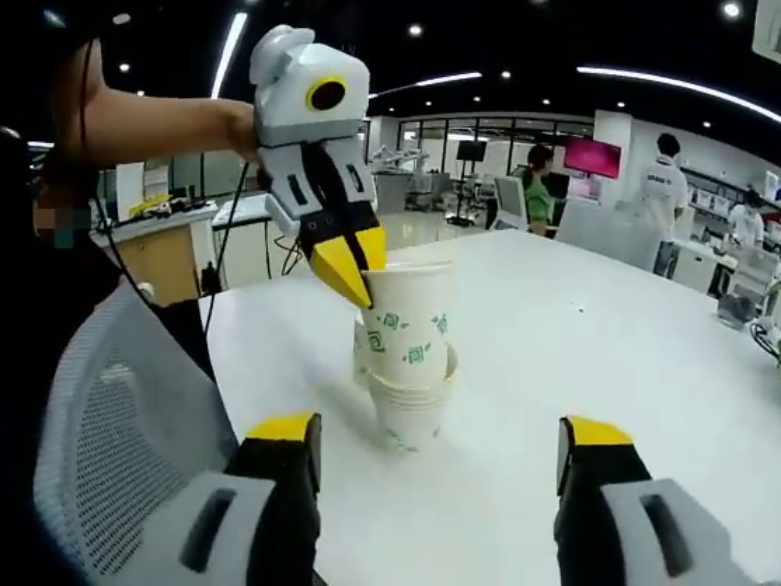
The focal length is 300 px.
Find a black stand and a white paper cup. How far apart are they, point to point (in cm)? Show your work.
Black stand: pixel (456, 217), depth ~ 492.0 cm
White paper cup: pixel (412, 295), depth ~ 17.5 cm
Offset in the image plane ~ 102.6 cm
Depth offset = 492.0 - 17.5 = 474.5 cm
Straight-line distance = sqrt(offset in the image plane**2 + depth offset**2) = sqrt(102.6**2 + 474.5**2) = 485.5 cm
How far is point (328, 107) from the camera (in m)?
0.162
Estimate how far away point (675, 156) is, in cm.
159.0
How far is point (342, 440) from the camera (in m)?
0.244
